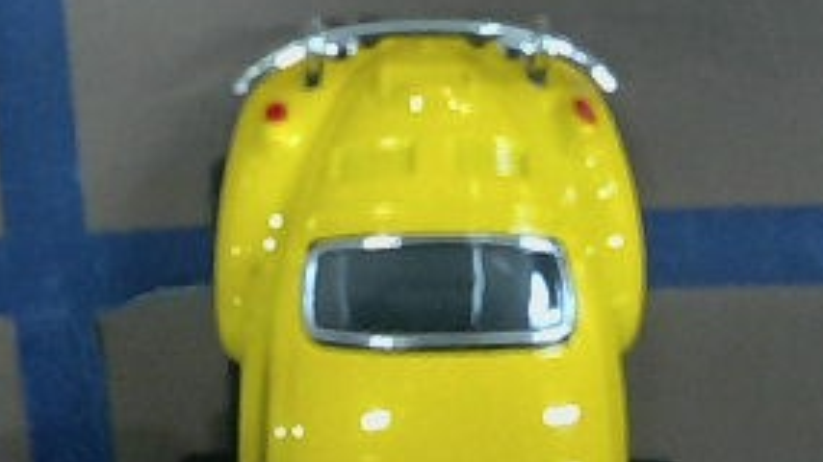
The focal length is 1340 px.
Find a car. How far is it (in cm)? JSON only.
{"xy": [431, 249], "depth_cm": 12.9}
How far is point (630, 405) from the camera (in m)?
0.17
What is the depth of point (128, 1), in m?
0.16
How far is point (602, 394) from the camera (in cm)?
12.8
